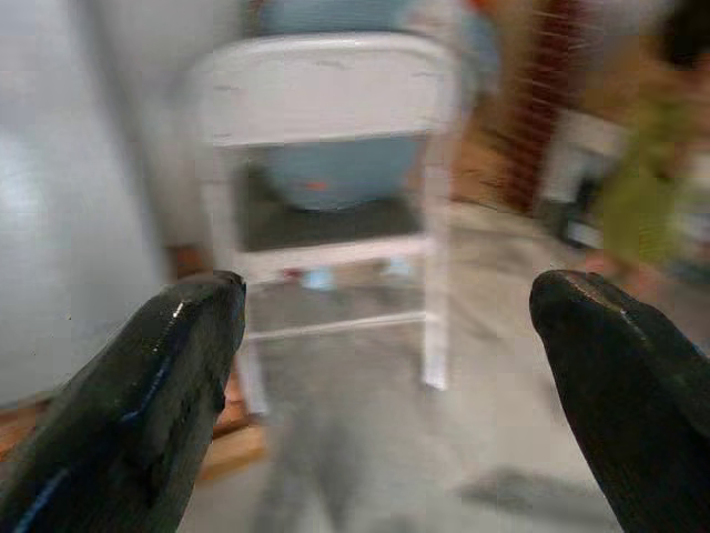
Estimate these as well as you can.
What's the depth of the white folding chair @ [334, 99] in this frame in cm? If something is missing from the image, reply 'absent'.
around 67 centimeters
